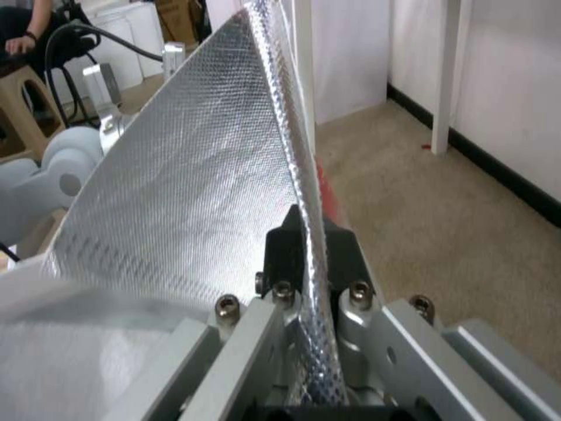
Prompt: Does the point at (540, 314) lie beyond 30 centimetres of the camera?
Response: Yes.

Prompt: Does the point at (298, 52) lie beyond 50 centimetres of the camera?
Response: Yes.

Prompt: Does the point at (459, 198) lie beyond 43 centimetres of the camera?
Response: Yes.

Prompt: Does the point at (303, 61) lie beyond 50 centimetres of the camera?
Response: Yes.

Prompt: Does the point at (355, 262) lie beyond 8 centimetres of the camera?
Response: Yes.

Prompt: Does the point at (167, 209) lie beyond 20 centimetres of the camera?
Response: No.

